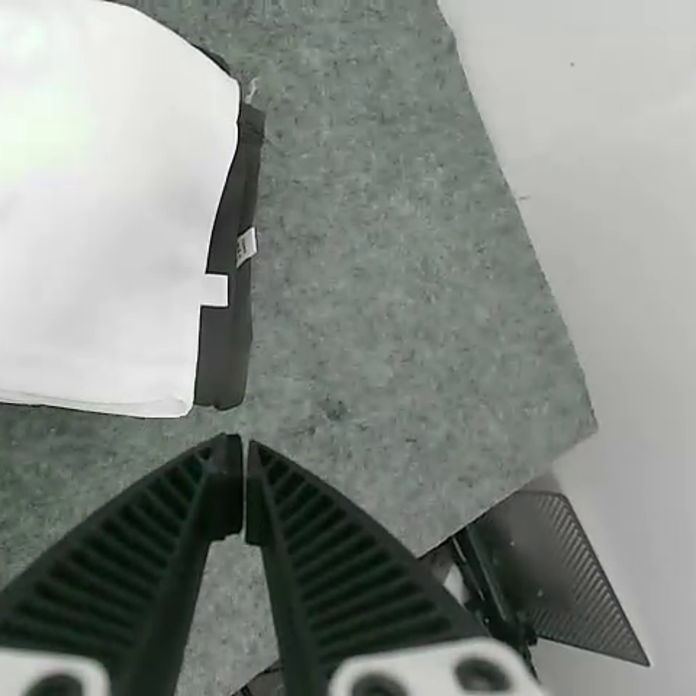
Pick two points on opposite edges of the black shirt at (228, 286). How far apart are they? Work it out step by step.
Actual size ~ 14.2 cm
Opposite edges: (219, 409), (243, 103)
Size in pixels = sqrt((243 - 219)**2 + (409 - 103)**2) = 307 px
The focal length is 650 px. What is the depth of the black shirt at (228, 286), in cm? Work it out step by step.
Distance = focal length * actual size / size in pixels = 650 * 14.2 / 307 = 30.1 cm
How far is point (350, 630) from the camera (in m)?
0.084
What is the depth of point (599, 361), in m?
0.495
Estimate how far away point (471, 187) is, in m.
0.444
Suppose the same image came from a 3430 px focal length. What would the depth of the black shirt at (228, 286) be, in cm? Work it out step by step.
Distance = focal length * actual size / size in pixels = 3430 * 14.2 / 307 = 158.7 cm
